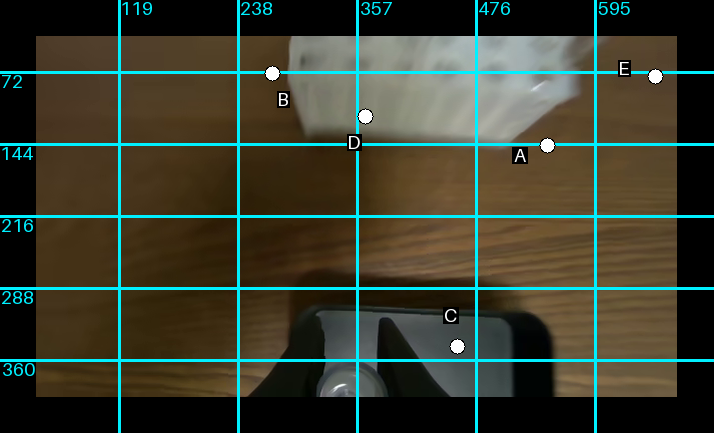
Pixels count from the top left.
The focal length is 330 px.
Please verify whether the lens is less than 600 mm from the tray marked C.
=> yes
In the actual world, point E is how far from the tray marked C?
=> 312 mm
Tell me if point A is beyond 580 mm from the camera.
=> no
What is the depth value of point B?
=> 302 mm
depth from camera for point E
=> 302 mm
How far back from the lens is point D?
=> 264 mm
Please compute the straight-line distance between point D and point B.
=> 107 mm
